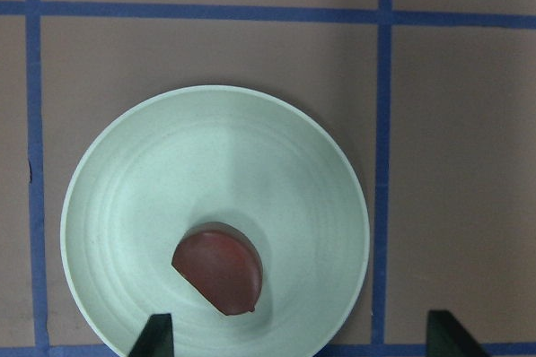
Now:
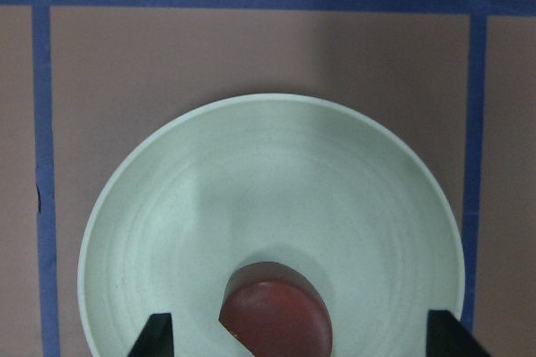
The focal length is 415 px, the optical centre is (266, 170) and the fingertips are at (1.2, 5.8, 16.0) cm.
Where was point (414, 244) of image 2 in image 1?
[333, 209]
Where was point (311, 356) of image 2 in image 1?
[245, 294]
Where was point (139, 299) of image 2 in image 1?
[111, 253]
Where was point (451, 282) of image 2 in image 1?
[361, 241]
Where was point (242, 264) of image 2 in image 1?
[195, 224]
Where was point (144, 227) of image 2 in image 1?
[115, 194]
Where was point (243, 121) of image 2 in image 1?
[194, 107]
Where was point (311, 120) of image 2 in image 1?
[248, 107]
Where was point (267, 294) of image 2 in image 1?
[208, 242]
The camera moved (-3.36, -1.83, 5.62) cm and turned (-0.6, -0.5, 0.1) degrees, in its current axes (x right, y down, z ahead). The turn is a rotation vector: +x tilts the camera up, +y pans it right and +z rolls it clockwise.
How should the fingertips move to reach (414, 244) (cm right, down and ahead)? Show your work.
Same point in image 1: (333, 209)
Lens distortion: small
Corrected for the turn = (333, 209) rotated by (0.6, 0.5, -0.1) degrees = (337, 205)
Parallax in x = 337 − 414 = -77 px
Pixels from centre = 337 − 266 = 71 px
Depth = (focal length × move right − pixels from centre × move ahead) ÷ parallax = (415 × (-3.36) − 71 × 5.62) ÷ (-77) = (-1394.4 − 399.02) ÷ (-77) = -1793.42 ÷ (-77) = 23.3 cm
Right of the camera = (x − centre x) × depth ÷ focal length = (414 − 266) × 23.3 ÷ 415 = 8.3 cm
Down from the camera = (y − centre y) × depth ÷ focal length = (244 − 170) × 23.3 ÷ 415 = 4.2 cm
Offset = (right, down, depth) − fingertips = (8.3, 4.2, 23.3) − (1.2, 5.8, 16.0) = (7.1, -1.6, 7.3) cm
If I closed now, would that point be between the fingertips? no
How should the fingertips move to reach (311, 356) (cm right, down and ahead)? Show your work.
Same point in image 1: (245, 294)
Lens distortion: small
Corrected for the turn = (245, 294) rotated by (0.6, 0.5, -0.1) degrees = (249, 289)
Parallax in y = 289 − 356 = -67 px
Pixels from centre = 289 − 170 = 119 px
Depth = (focal length × move down − pixels from centre × move ahead) ÷ parallax = (415 × (-1.83) − 119 × 5.62) ÷ (-67) = (-759.45 − 668.78) ÷ (-67) = -1428.23 ÷ (-67) = 21.3 cm
Right of the camera = (x − centre x) × depth ÷ focal length = (311 − 266) × 21.3 ÷ 415 = 2.3 cm
Down from the camera = (y − centre y) × depth ÷ focal length = (356 − 170) × 21.3 ÷ 415 = 9.5 cm
Offset = (right, down, depth) − fingertips = (2.3, 9.5, 21.3) − (1.2, 5.8, 16.0) = (1.1, 3.7, 5.3) cm
If I closed now, would that point be between the fingertips? no
